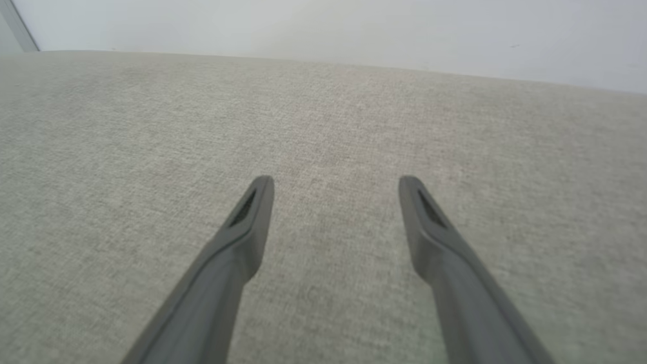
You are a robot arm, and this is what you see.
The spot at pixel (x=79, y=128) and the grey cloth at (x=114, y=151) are 5.1 cm apart.
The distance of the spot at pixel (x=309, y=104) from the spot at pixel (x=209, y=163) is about 8.1 cm.
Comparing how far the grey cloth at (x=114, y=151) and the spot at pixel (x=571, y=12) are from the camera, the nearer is the grey cloth at (x=114, y=151).
